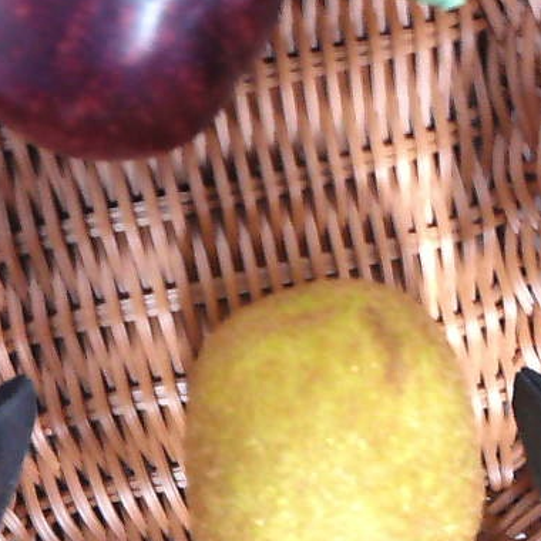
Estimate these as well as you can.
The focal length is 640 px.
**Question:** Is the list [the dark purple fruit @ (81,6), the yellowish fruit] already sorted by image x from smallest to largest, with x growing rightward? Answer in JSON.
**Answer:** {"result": "yes"}

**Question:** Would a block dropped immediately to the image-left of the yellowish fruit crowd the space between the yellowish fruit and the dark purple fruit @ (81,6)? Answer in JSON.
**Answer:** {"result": "yes"}

